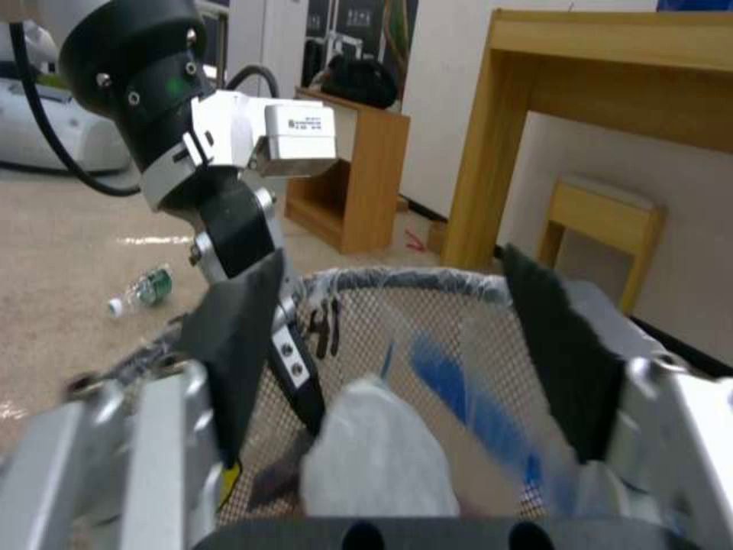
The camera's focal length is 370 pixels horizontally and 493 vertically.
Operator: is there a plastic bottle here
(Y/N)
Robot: Y
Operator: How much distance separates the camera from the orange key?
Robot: orange key not visible
